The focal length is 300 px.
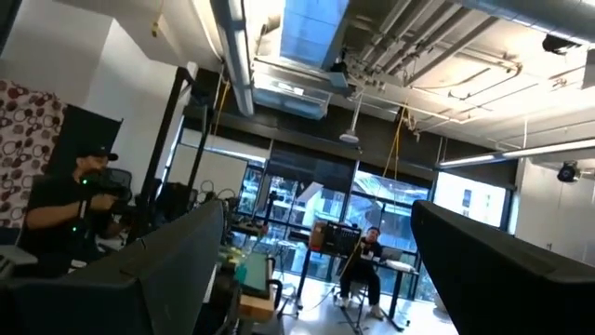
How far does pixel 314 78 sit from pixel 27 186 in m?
3.089

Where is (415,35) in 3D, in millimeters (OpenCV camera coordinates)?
(1043, -1117, 2622)

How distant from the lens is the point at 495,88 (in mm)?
3174

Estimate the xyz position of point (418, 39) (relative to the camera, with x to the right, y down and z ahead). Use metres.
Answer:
(1.067, -1.075, 2.600)

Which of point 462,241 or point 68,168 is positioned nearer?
point 462,241

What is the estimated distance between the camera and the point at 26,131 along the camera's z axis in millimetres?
2752

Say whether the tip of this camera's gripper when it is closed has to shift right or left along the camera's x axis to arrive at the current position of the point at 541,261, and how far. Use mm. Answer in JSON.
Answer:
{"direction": "right", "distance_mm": 42}

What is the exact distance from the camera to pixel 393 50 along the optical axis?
115.70 inches

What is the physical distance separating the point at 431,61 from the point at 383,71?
20.53 inches

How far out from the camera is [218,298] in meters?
0.373

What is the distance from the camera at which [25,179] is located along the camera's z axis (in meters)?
2.835

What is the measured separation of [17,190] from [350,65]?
3.461 m

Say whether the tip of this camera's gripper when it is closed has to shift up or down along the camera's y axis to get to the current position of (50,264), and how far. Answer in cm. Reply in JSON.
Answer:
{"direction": "down", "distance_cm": 45.4}

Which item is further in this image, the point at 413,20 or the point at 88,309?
the point at 413,20

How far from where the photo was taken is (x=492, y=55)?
2729 millimetres

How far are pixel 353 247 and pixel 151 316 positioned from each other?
384.0 centimetres

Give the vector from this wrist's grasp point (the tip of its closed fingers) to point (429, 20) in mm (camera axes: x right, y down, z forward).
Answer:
(1060, -1164, 2295)

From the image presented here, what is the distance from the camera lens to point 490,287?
7.1cm

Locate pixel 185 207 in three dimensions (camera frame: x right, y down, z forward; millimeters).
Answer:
(-1170, 470, 3184)

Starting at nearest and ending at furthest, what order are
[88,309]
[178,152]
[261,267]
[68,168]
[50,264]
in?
[88,309], [50,264], [261,267], [68,168], [178,152]

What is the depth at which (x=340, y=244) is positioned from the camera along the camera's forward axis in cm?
369.3

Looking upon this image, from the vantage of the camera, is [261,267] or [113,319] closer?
[113,319]

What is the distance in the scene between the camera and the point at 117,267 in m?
0.060

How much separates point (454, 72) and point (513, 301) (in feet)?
11.650

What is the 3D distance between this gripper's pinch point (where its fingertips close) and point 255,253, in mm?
2330

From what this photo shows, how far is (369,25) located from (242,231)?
2099mm

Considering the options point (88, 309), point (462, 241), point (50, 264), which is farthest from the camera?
point (50, 264)
